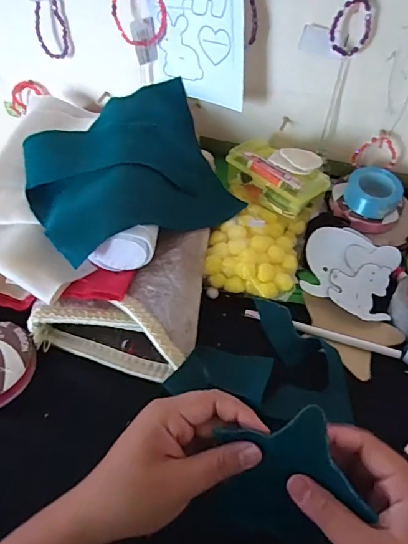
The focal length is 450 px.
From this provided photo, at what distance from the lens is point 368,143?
585 millimetres

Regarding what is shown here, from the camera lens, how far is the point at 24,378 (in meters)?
0.46

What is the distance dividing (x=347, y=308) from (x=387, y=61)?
304mm

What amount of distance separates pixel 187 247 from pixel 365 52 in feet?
1.06

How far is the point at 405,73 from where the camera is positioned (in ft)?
1.72

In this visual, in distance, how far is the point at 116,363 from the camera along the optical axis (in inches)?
18.37

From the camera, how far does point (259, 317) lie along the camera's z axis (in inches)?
19.64

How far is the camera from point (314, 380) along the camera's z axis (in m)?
0.45

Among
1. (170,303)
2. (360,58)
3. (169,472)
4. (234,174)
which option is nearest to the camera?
(169,472)

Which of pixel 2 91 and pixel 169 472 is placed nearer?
pixel 169 472

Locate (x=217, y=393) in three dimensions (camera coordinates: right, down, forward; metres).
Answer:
(0.010, 0.089, 0.338)

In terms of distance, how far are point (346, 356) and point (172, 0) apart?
18.78 inches

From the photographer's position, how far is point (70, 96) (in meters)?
0.70

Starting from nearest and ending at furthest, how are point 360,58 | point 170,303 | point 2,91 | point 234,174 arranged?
point 170,303
point 360,58
point 234,174
point 2,91

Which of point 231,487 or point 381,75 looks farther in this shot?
point 381,75

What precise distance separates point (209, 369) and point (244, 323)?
0.07 metres

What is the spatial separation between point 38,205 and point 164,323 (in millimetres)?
208

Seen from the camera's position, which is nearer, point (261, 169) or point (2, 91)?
point (261, 169)

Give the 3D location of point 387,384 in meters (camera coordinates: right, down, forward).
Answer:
(0.192, 0.117, 0.470)

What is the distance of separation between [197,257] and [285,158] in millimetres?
168

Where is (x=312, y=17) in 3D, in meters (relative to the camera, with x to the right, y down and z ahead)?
(0.129, -0.302, 0.510)

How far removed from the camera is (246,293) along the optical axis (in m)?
0.52

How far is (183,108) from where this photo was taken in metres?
0.61
